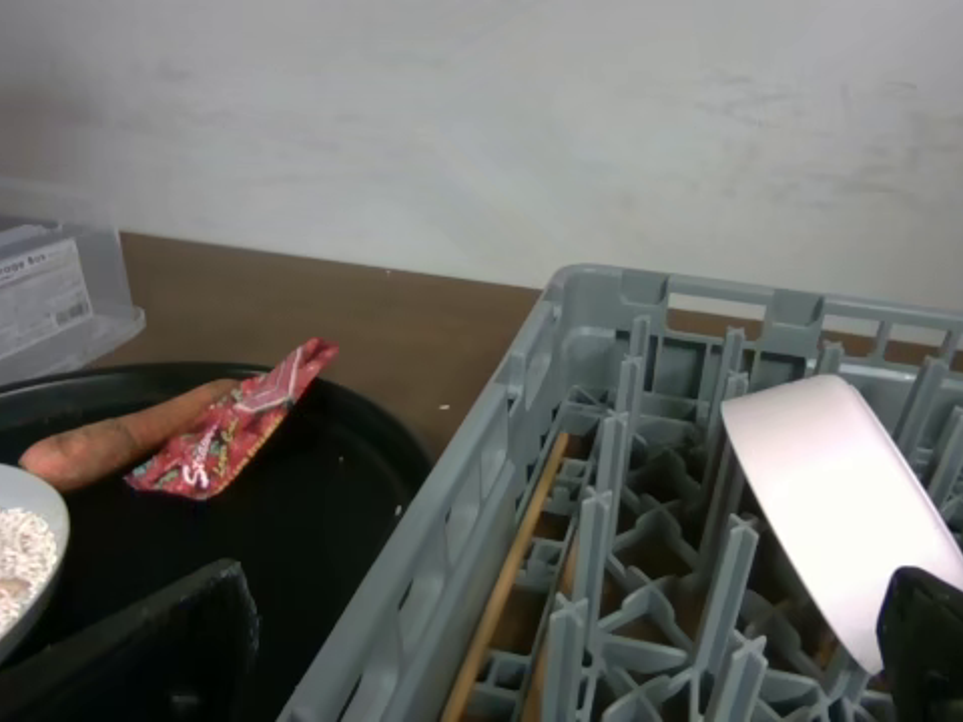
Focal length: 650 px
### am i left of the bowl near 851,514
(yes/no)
Yes.

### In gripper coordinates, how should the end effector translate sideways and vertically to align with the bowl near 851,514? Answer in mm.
To line the gripper up with the bowl near 851,514 in its own frame, it should move 102 mm to the right and 72 mm down.

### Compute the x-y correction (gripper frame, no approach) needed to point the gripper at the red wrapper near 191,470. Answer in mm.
It's 207 mm to the left and 136 mm down in the gripper's frame.

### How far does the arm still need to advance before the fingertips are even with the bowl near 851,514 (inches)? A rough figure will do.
Looks like 4 in.

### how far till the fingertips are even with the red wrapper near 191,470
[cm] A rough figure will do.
Roughly 23 cm ahead of the tips.

